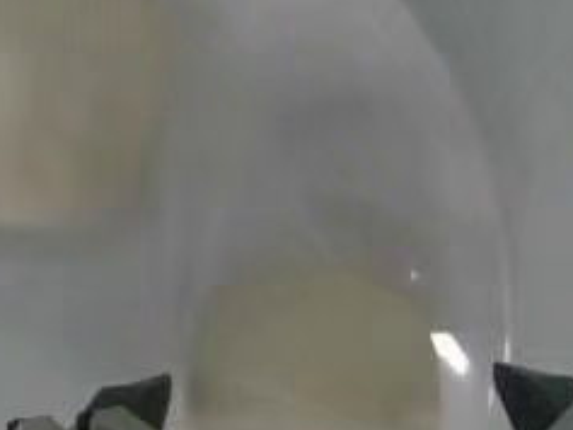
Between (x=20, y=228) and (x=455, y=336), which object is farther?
(x=455, y=336)

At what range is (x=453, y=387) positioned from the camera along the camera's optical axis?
10.59 inches

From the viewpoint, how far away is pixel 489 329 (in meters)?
0.267

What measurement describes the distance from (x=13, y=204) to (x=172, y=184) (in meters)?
0.045

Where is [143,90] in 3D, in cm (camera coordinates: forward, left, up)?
(22.8, 4.1, 3.6)

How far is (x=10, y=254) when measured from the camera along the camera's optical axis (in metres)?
0.219

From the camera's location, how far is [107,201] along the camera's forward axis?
0.227m

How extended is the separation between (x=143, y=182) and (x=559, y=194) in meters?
0.155

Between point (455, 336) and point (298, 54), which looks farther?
point (455, 336)

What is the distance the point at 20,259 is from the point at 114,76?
2.25 inches

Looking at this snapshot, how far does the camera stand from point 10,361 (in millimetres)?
221

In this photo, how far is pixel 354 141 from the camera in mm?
245

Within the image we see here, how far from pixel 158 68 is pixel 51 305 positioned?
7.3cm

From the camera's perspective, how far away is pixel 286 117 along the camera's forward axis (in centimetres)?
24.1

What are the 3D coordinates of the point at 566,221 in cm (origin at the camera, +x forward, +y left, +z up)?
(29.4, -10.4, -0.2)

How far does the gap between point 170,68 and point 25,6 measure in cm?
4.2

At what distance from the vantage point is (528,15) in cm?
28.2

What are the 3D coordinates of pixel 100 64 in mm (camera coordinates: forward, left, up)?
(223, 52, 42)

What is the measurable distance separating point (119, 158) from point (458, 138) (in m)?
0.103

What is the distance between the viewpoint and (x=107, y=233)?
8.98 inches

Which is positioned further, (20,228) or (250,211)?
(250,211)
